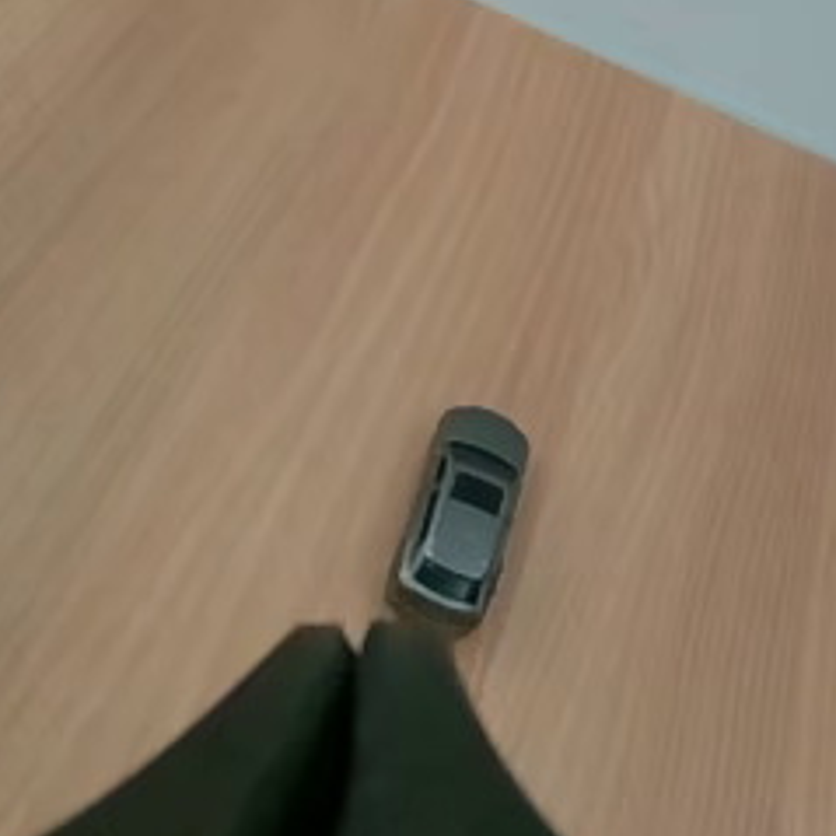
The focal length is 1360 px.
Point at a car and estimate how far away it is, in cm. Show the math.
Position in the image: (445, 582)
Edges: (417, 503), (507, 530)
Span in pixels = sqrt((507 - 417)**2 + (530 - 503)**2) = 94 px
Physical span ~ 2.4 cm
Depth = focal length * physical span / span in pixels = 1360 * 2.4 / 94 = 34.7 cm
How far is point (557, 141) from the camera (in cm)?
48.6
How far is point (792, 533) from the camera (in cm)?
40.9
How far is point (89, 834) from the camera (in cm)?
7.5
